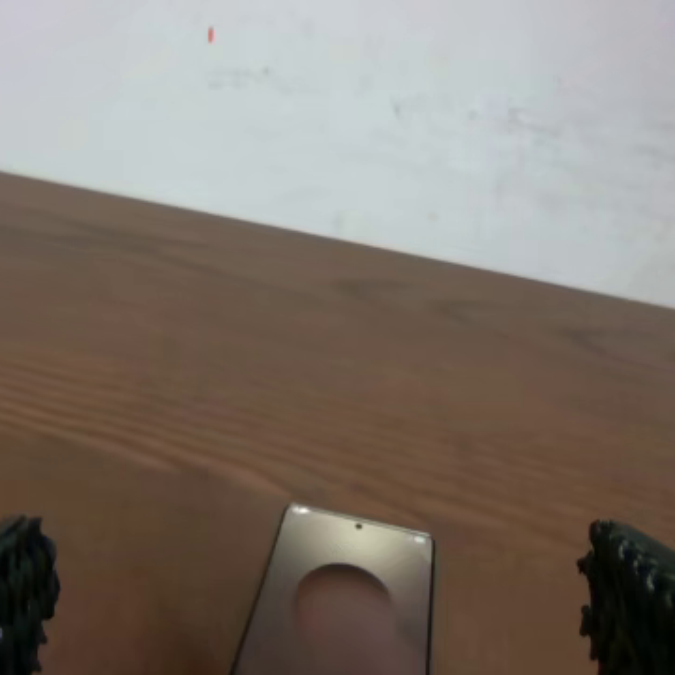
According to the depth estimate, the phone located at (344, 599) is 0.28 metres from the camera.
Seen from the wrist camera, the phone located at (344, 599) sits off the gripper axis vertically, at 0.15 metres down.
